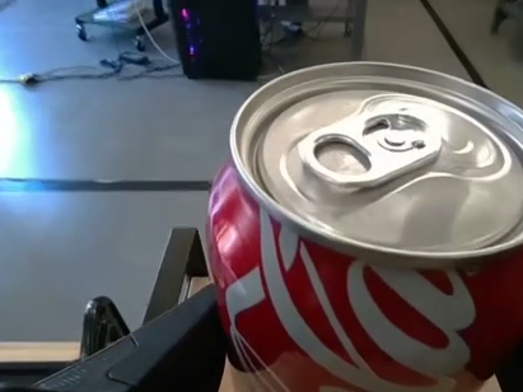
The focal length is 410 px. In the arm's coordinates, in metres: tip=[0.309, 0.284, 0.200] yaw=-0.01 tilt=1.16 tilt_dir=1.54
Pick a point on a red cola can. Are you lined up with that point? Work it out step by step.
Red cola can: pixel (387, 255)
Where the gripper would land, going straight down: (351, 304)
Error right in the picture: about -0.001 m
Error up in the picture: about -0.021 m (measured parallel to the ground, though from here the point appears above the landing spot)
Picture right, in the arm's axes = (cos(yaw), sin(yaw)) = (cos(-0.01), sin(-0.01)) = (1.000, -0.010)
Picture up, in the arm's axes = (-sin(yaw), cos(yaw)) = (0.010, 1.000)
Move = error right * picture right + error up * picture up = -0.001 * (1.000, -0.010) + (-0.021) * (0.010, 1.000) = (-0.001, -0.021) m
New position = tip + move = (0.309, 0.284) + (-0.001, -0.021) = (0.308, 0.263) m
Length of the move = sqrt((-0.001)^2 + (-0.021)^2) = 0.021 m
Lined up (within 0.02 m)? 0.021 >= 0.02, so no
